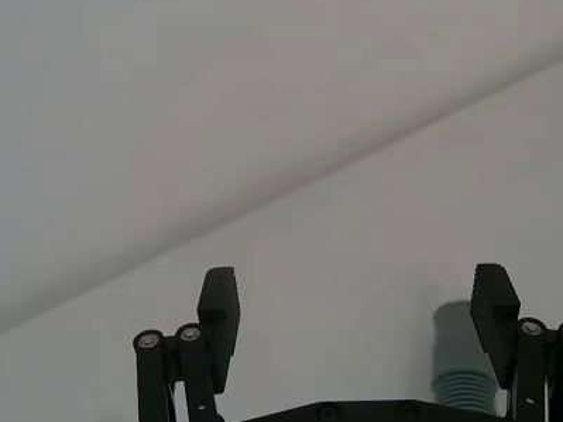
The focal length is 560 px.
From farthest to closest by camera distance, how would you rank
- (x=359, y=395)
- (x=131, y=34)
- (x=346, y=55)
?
(x=346, y=55)
(x=131, y=34)
(x=359, y=395)

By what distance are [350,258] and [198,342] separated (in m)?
0.17

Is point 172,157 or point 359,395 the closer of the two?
point 359,395

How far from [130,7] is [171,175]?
0.319 feet

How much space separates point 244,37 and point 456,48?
17.5 centimetres

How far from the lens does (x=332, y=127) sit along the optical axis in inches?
15.01

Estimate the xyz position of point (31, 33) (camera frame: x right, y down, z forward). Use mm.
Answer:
(-114, -82, 266)

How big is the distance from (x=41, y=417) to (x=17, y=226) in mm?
108

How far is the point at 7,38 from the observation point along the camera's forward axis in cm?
26.2

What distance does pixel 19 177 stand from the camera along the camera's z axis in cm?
29.5

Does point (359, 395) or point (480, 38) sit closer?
point (359, 395)

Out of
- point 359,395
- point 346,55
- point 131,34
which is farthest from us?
point 346,55

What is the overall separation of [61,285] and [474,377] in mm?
226

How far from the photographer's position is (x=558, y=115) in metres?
0.39

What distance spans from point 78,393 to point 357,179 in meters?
0.20

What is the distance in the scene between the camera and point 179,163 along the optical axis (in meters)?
0.34

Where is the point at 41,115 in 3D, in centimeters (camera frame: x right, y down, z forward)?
(-11.7, -4.7, 28.6)

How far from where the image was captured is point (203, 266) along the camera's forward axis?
303 mm

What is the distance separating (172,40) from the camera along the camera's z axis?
30.1cm

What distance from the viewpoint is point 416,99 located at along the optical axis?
0.41 meters

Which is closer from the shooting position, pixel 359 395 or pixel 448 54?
pixel 359 395

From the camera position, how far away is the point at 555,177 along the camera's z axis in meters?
0.34

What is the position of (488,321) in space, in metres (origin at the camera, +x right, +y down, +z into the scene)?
(0.056, 0.030, 0.144)
